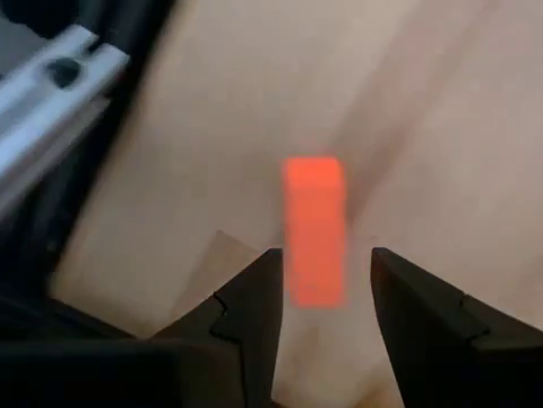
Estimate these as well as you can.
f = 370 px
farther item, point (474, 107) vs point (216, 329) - Point (474, 107).
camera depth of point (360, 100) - 0.133 meters.
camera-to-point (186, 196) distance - 0.149 meters.
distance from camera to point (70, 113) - 0.123 meters.
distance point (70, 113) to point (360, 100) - 0.099 meters.
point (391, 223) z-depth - 0.146 meters.
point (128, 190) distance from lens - 0.150 meters.
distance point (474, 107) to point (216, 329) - 0.123 meters.
